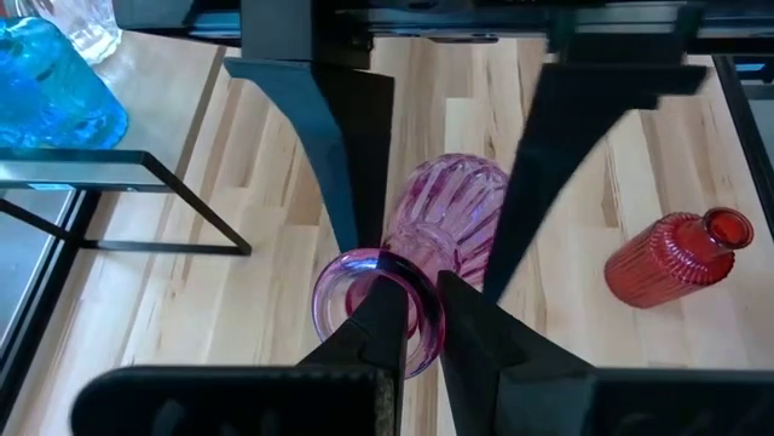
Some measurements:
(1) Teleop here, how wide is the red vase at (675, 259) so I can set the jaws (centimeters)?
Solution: Roughly 5.9 centimeters
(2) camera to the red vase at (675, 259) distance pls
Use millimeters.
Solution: Roughly 280 millimeters
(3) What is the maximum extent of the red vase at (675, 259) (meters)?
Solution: Roughly 0.127 meters
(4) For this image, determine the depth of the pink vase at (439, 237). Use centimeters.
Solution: Roughly 13.3 centimeters
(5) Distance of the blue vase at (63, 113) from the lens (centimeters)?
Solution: Roughly 26.6 centimeters
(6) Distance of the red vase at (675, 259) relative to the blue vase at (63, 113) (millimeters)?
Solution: Roughly 443 millimeters
